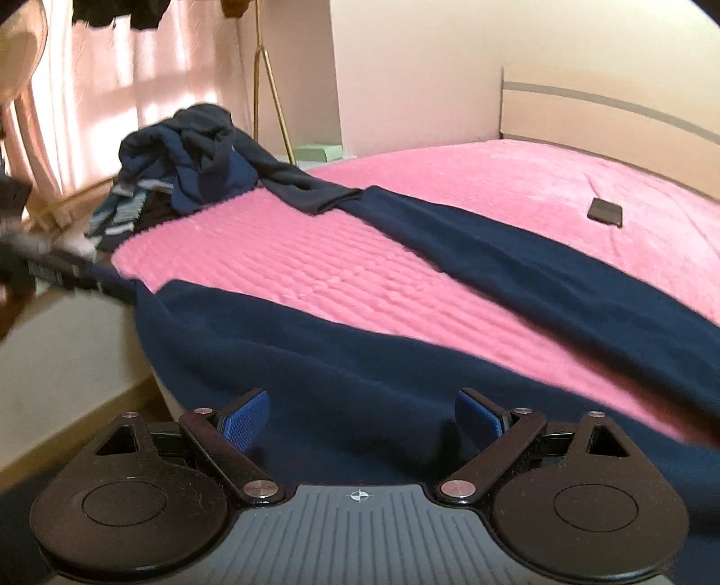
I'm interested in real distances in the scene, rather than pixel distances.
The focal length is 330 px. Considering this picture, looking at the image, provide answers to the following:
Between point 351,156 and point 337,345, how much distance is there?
0.934 metres

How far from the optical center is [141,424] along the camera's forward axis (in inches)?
2.98

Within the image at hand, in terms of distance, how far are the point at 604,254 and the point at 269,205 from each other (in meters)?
0.606

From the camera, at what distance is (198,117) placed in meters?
0.651

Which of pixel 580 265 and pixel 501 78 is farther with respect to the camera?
pixel 501 78

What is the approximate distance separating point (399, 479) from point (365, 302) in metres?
0.214

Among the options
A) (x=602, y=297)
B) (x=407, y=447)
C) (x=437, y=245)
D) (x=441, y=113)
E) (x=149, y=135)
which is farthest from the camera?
(x=441, y=113)

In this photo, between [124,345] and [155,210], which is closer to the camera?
[155,210]

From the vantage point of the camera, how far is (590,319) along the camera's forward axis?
0.267 m

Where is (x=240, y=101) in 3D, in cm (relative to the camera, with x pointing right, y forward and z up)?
(-55.1, 132.1, 103.0)

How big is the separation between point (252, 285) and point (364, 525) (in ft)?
1.157

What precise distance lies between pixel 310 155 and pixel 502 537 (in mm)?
1127

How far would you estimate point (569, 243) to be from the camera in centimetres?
44.1

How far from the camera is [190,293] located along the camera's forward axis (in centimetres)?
34.0

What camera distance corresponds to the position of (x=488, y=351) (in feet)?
0.878

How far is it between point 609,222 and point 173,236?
838 mm

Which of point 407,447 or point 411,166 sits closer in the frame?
point 407,447

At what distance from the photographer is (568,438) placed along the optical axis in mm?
80

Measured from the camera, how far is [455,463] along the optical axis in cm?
14.7

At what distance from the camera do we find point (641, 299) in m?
0.290

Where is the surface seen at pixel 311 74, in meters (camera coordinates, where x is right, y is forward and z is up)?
(-0.153, 0.946, 0.837)

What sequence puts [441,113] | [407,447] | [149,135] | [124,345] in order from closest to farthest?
1. [407,447]
2. [149,135]
3. [124,345]
4. [441,113]

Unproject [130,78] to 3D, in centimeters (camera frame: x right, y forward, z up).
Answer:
(-99.6, 95.9, 105.6)
